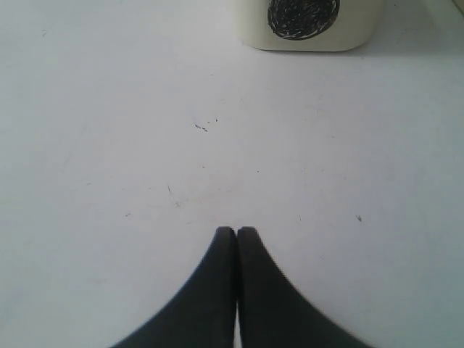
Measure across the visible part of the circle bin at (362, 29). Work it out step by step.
True size ≈ 13.2 cm
Edge pixels: (236, 26), (375, 26)
Size in the image = 375 - 236 = 139 px
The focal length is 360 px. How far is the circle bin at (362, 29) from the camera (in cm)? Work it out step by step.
Depth = focal length · true size / size in the image = 360 · 13.2 / 139 = 34.2 cm
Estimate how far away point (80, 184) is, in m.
0.250
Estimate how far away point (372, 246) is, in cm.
21.9
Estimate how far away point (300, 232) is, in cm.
22.5
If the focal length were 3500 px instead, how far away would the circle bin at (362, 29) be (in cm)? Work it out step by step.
Depth = focal length · true size / size in the image = 3500 · 13.2 / 139 = 332.4 cm
